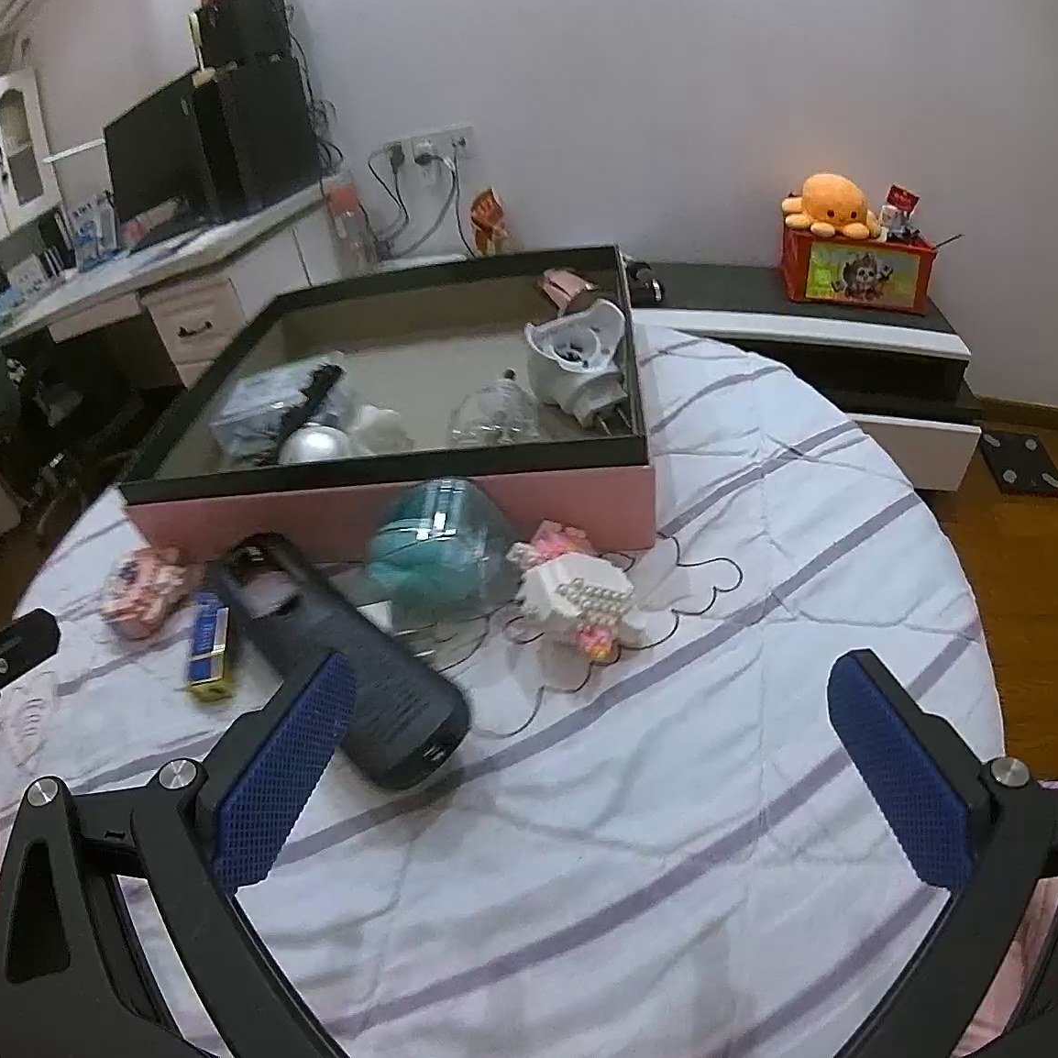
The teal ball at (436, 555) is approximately 6 cm in width.
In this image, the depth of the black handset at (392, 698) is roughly 17 cm.
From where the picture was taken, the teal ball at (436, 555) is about 20 cm away.
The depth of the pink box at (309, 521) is 23 cm.
